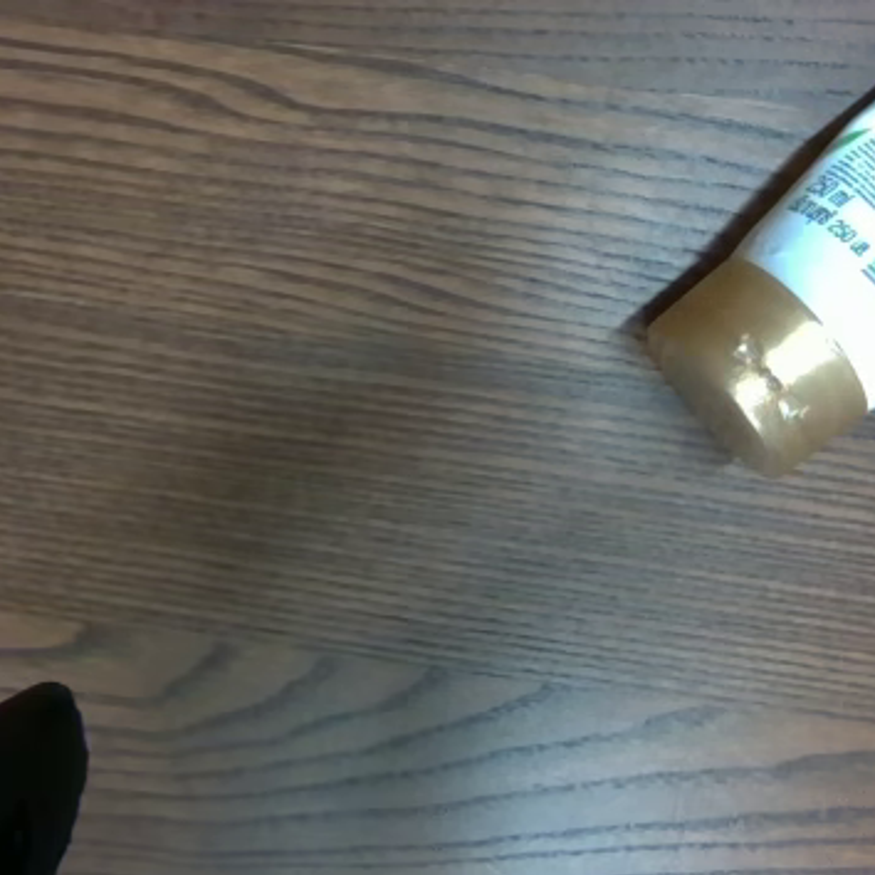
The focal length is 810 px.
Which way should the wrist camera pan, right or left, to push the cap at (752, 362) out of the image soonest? Left.
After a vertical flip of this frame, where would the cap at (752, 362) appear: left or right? Right.
